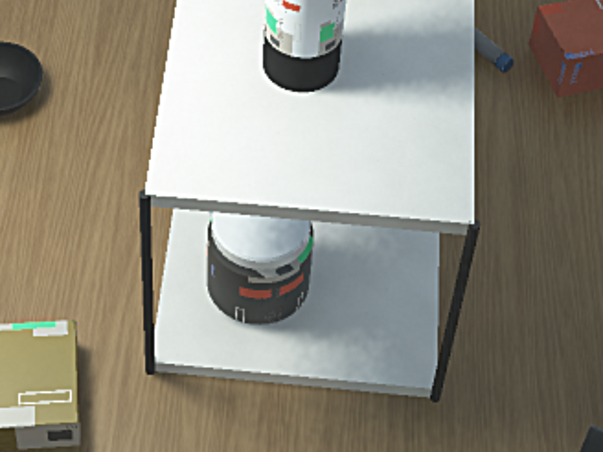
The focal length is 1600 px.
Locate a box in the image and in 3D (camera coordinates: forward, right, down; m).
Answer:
(591, 43), at (1.531, 0.276, -0.175)

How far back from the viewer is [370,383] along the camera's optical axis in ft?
4.408

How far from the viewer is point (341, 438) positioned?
132.7cm

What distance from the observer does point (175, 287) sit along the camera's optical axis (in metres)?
1.388

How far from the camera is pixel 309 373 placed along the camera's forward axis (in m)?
1.345

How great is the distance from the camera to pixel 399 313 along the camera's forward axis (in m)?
1.386

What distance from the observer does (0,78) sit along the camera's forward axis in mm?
1533

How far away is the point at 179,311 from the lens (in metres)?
1.374

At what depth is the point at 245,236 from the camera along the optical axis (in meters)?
1.308

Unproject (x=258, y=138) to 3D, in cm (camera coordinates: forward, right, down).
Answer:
(119.5, -3.2, -6.5)
